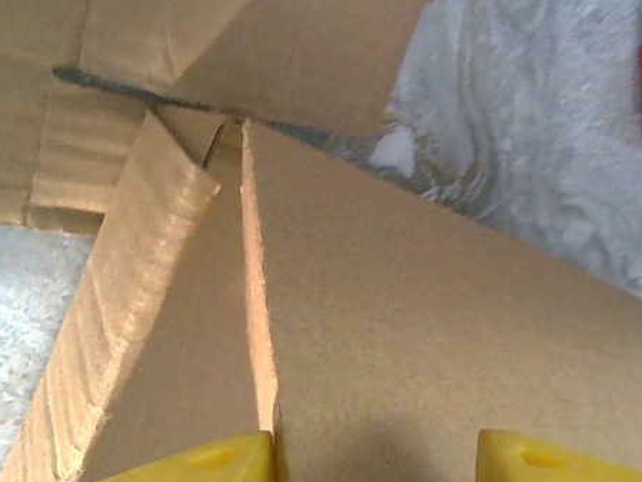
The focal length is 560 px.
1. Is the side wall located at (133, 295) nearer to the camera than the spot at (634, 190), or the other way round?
Closer: the side wall located at (133, 295)
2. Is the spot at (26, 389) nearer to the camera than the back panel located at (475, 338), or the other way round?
Closer: the back panel located at (475, 338)
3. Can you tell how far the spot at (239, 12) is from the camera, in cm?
Approximately 16.6 centimeters.
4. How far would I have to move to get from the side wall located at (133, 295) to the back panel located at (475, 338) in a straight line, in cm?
Around 8.2 centimeters.
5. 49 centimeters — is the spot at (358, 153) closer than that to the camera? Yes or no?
yes
